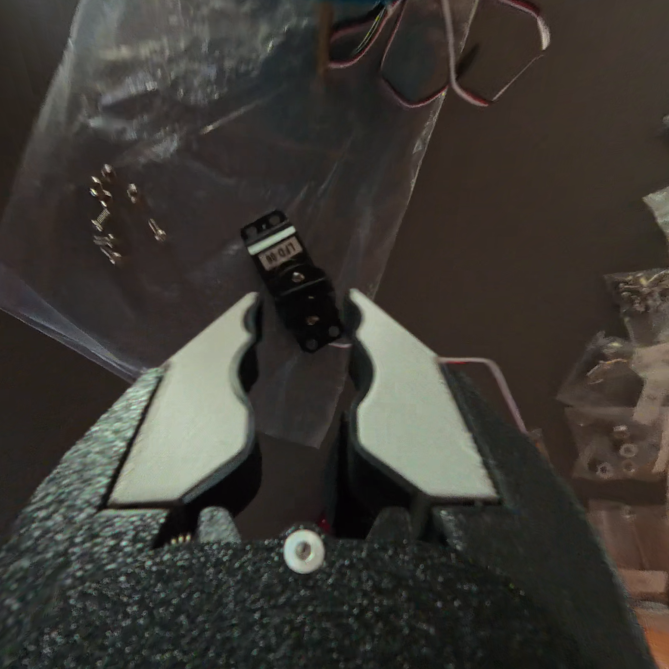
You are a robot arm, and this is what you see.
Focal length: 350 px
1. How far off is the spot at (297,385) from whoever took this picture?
16.1 cm
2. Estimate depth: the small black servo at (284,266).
12.3 cm
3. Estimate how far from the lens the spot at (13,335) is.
14.8 cm
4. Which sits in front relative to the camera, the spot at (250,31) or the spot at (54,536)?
The spot at (54,536)
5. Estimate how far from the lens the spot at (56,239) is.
15.0 cm
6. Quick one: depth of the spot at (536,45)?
17.5 cm
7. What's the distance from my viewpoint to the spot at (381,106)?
16.7 cm
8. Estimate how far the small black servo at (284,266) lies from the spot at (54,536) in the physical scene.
9.4 cm
